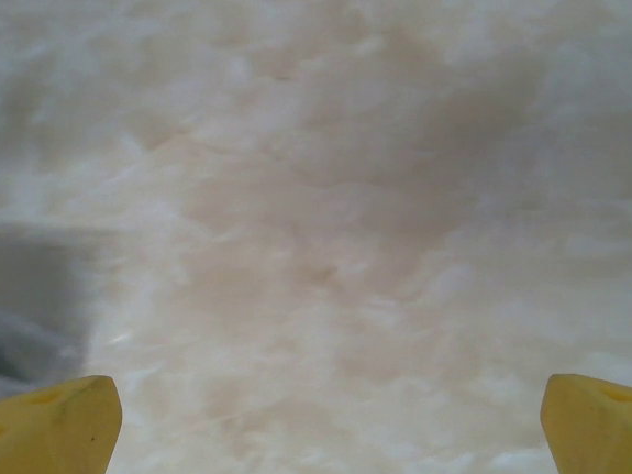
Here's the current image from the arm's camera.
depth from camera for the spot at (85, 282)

27.0 cm

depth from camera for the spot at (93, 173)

28.6 cm

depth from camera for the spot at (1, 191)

31.0 cm

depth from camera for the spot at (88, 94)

30.3 cm

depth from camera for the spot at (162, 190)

26.6 cm

